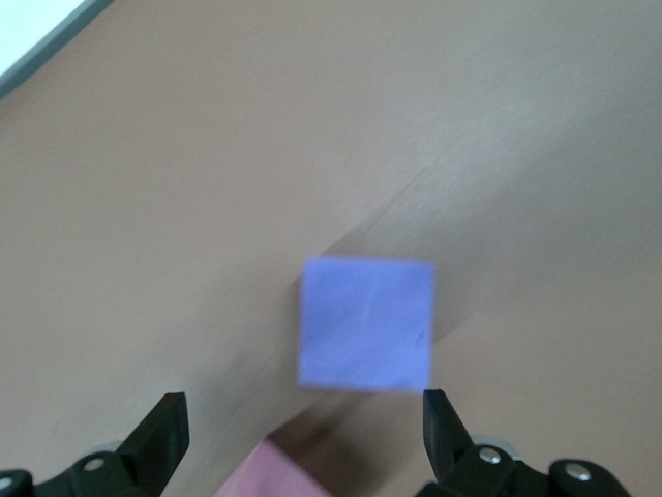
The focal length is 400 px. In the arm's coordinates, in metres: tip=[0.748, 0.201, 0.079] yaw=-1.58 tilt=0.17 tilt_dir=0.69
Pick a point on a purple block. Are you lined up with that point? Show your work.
Purple block: pixel (366, 308)
Going straight down, the gripper lands at: (315, 379)
Error right in the image ≈ 0.025 m
Error up in the image ≈ 0.033 m
Image right, in the arm's axes = (cos(yaw), sin(yaw)) = (cos(-1.58), sin(-1.58)) = (-0.009, -1.000)
Image up, in the arm's axes = (-sin(yaw), cos(yaw)) = (1.000, -0.009)
Move = error right * image right + error up * image up = 0.025 * (-0.009, -1.000) + 0.033 * (1.000, -0.009) = (0.033, -0.025) m
Goal = tip + move = (0.748, 0.201) + (0.033, -0.025) = (0.781, 0.176) m
Distance to move = sqrt(0.033^2 + (-0.025)^2) = 0.041 m
Lined up (within 0.02 m)? 0.041 >= 0.02, so no
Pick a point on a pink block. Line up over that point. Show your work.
Pink block: pixel (267, 473)
Going straight down, the gripper lands at: (315, 379)
Error right in the image ≈ -0.034 m
Error up in the image ≈ -0.066 m
Image right, in the arm's axes = (cos(yaw), sin(yaw)) = (cos(-1.58), sin(-1.58)) = (-0.009, -1.000)
Image up, in the arm's axes = (-sin(yaw), cos(yaw)) = (1.000, -0.009)
Move = error right * image right + error up * image up = -0.034 * (-0.009, -1.000) + (-0.066) * (1.000, -0.009) = (-0.066, 0.035) m
Goal = tip + move = (0.748, 0.201) + (-0.066, 0.035) = (0.682, 0.236) m
Distance to move = sqrt((-0.066)^2 + 0.035^2) = 0.075 m
Already lined up (within 0.02 m)? 0.075 >= 0.02, so no
